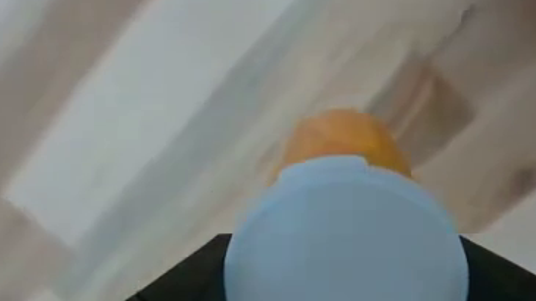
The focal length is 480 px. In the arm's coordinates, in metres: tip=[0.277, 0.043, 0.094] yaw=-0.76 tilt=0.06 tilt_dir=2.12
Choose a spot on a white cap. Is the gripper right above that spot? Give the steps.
White cap: pixel (344, 267)
Where the gripper would land: (330, 256)
Offset right in the image ≈ 0.002 m
Offset up in the image ≈ 0.011 m (as if seen from straight overhead; perspective puts the point's pixel below the landing spot)
Image right, in the arm's axes = (cos(yaw), sin(yaw)) = (cos(-0.76), sin(-0.76)) = (0.725, -0.689)
Image up, in the arm's axes = (-sin(yaw), cos(yaw)) = (0.689, 0.725)
Move = offset right × image right + offset up × image up = 0.002 × (0.725, -0.689) + 0.011 × (0.689, 0.725) = (0.009, 0.007) m
Goal = tip + move = (0.277, 0.043) + (0.009, 0.007) = (0.286, 0.050) m
Distance to move = √(0.009² + 0.007²) = 0.011 m
Lined up (within 0.02 m)? 0.011 < 0.02, so yes
